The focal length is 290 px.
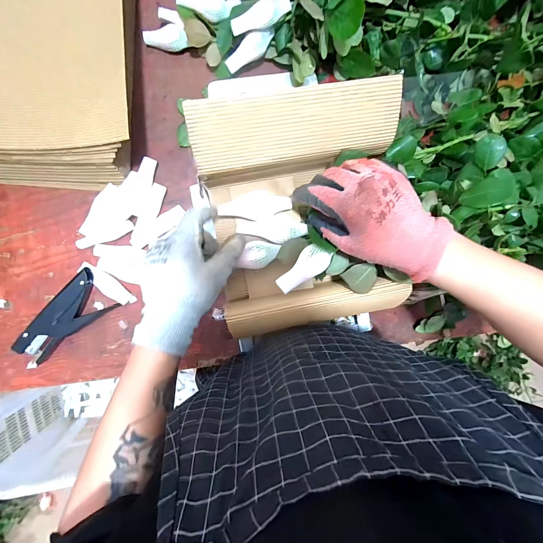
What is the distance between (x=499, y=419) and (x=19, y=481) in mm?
1449

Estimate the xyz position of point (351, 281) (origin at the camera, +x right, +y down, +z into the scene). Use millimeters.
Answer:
(91, 11, 327)

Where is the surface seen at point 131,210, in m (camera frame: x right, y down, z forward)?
(-0.214, -0.094, 0.441)

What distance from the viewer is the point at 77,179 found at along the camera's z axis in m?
0.42

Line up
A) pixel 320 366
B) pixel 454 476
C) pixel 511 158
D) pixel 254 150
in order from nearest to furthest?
1. pixel 454 476
2. pixel 320 366
3. pixel 254 150
4. pixel 511 158

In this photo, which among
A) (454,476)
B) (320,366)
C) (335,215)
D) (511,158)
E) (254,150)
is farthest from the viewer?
(511,158)

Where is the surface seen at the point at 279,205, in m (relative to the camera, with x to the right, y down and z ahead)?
(0.009, -0.077, 0.331)

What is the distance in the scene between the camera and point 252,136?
308 millimetres

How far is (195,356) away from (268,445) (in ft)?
1.05

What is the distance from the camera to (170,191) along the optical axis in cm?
46.0

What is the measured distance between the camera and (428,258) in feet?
0.84

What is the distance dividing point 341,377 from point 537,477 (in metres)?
0.11

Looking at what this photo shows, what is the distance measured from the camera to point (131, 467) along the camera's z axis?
0.26 metres

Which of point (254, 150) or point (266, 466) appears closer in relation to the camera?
point (266, 466)

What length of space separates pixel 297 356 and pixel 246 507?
0.437ft

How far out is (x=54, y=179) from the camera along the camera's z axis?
41.7 cm

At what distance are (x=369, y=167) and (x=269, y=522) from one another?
0.28 meters

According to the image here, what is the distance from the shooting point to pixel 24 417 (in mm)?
1043

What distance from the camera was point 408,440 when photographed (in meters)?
0.17

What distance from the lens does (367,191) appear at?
0.25 metres

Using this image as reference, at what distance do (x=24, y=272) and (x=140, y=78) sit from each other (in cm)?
35.1

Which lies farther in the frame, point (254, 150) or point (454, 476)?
point (254, 150)

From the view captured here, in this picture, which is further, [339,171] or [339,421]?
[339,171]
